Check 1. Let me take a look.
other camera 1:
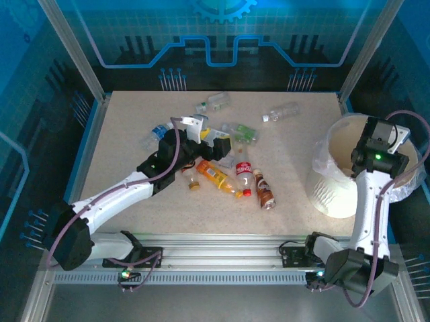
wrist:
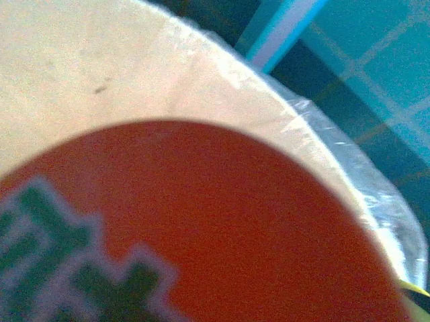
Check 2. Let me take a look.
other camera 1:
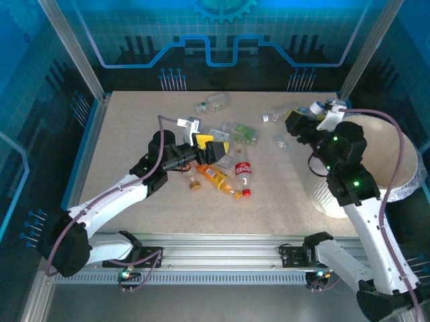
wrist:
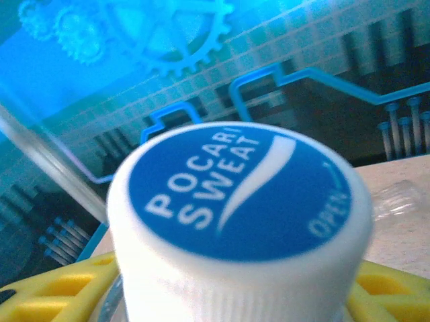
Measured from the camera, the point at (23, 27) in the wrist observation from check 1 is 10.5 cm away.
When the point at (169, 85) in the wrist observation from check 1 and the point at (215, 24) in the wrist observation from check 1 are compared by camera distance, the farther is the point at (215, 24) in the wrist observation from check 1.
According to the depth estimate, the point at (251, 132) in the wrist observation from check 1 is 12.0 cm from the camera.
